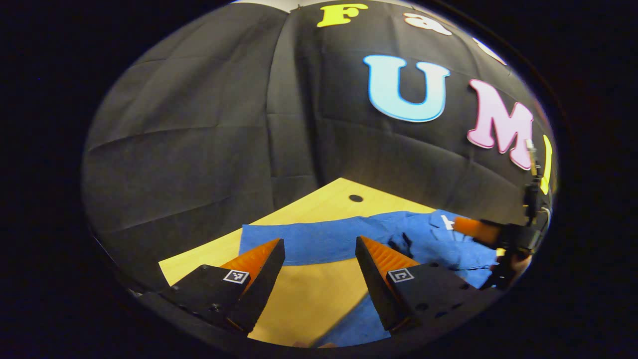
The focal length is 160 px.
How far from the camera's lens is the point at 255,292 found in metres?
0.07

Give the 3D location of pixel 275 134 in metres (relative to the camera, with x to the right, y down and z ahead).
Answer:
(-0.198, -0.256, 0.684)

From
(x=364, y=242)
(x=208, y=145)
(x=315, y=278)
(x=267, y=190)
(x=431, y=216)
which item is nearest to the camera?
(x=364, y=242)

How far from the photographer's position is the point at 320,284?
0.22m

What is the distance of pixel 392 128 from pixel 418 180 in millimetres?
237

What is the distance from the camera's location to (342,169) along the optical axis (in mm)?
690

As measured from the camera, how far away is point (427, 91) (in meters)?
0.36

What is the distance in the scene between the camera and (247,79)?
20.38 inches

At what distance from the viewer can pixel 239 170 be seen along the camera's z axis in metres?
0.63

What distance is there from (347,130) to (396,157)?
9.04 inches

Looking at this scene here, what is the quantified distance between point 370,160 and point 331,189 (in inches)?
7.93

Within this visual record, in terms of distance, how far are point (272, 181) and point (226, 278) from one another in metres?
0.70

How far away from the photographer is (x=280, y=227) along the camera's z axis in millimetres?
355

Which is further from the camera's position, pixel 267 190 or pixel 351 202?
pixel 267 190

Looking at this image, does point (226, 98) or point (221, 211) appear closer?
point (226, 98)

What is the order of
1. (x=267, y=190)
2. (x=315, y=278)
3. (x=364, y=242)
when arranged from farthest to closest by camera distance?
1. (x=267, y=190)
2. (x=315, y=278)
3. (x=364, y=242)

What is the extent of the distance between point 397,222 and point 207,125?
2.585ft

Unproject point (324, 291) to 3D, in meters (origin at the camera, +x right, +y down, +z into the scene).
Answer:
(0.010, 0.203, 0.209)

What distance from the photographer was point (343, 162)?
2.217ft

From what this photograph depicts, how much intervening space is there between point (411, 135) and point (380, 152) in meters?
0.14

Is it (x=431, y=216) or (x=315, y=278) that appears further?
(x=431, y=216)

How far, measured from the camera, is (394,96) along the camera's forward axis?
1.433 feet

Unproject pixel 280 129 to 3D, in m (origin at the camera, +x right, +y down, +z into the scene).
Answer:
(-0.174, -0.284, 0.685)
